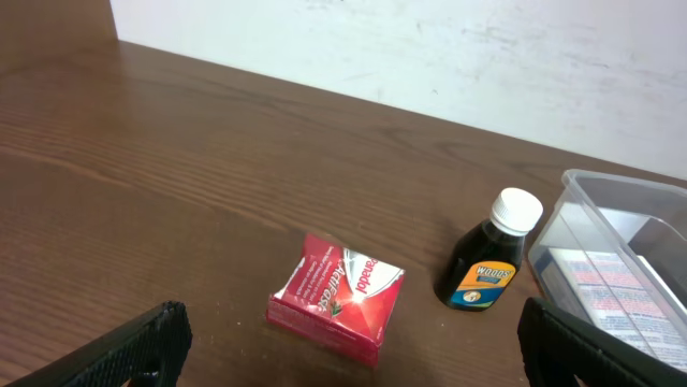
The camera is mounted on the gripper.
If only a small saucer is free to put one down on, which would fit on it less easily, the red box seen at (333,304) or the white cap seen at (516,209)?
[A] the white cap [B] the red box
=> [B]
If a label said the red box seen at (333,304) is longer than the white cap seen at (516,209), would the label be inaccurate?
[A] yes [B] no
=> [B]
If an object sitting exactly at the photo's centre swapped places with the small dark bottle seen at (485,261), which way would the small dark bottle seen at (485,261) move, left or right?
[A] left [B] right
=> [A]
